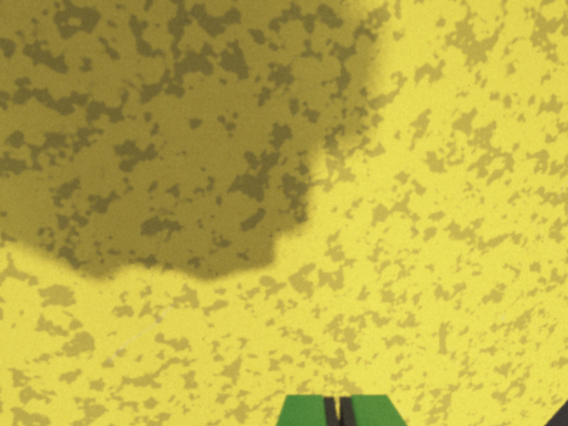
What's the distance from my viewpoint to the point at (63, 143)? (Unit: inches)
3.8 inches
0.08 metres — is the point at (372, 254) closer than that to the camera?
no
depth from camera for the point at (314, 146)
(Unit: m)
0.111 metres
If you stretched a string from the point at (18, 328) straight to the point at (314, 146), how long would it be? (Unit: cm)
8.0 centimetres
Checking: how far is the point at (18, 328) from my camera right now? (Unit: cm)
10.8 centimetres
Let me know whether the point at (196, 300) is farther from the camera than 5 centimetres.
yes
